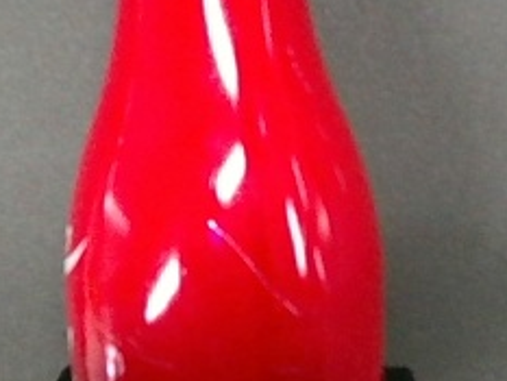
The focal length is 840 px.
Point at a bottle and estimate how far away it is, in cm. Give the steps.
Position in the image: (223, 240)
Edges: (75, 193), (366, 185)
Apparent size = √((366 − 75)² + (193 − 185)²) = 291 px
Real size ≈ 4.3 cm
Distance from the camera = focal length × real size ÷ apparent size = 840 × 4.3 ÷ 291 = 12.4 cm
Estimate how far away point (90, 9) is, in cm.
16.6
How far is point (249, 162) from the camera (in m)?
0.114
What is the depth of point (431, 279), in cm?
16.9
